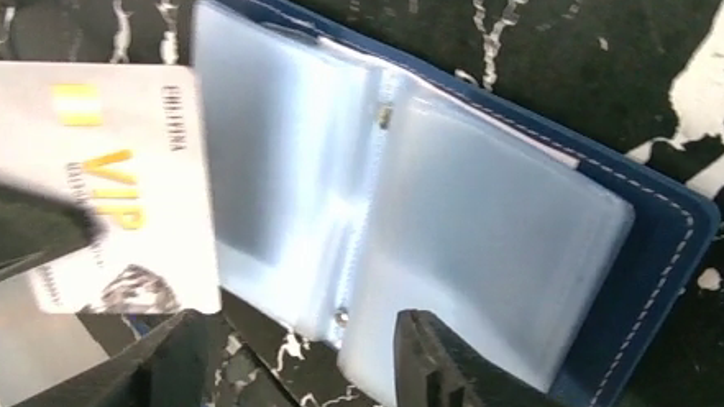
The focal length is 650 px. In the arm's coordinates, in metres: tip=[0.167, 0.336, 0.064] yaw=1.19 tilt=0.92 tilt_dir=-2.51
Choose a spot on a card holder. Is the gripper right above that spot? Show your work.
Card holder: pixel (378, 192)
Where the gripper would land: (407, 269)
Gap right in the image ≈ -0.012 m
Gap up in the image ≈ 0.019 m
Image right, in the arm's axes = (cos(yaw), sin(yaw)) = (cos(1.19), sin(1.19)) = (0.372, 0.928)
Image up, in the arm's axes = (-sin(yaw), cos(yaw)) = (-0.928, 0.372)
Move = gap right × image right + gap up × image up = -0.012 × (0.372, 0.928) + 0.019 × (-0.928, 0.372) = (-0.022, -0.004) m
New position = tip + move = (0.167, 0.336) + (-0.022, -0.004) = (0.145, 0.332) m
Distance to move = √((-0.022)² + (-0.004)²) = 0.022 m
Lined up (within 0.02 m)? 0.022 ≥ 0.02, so no
